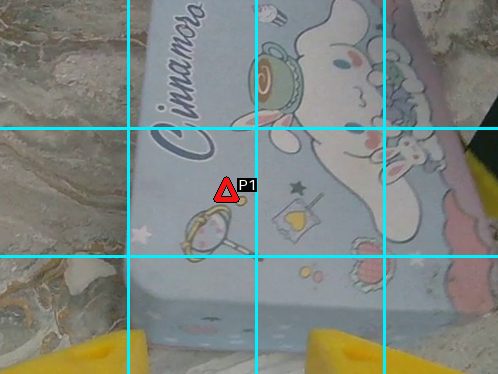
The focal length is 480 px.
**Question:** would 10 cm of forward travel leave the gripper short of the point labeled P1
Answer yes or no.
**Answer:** No.

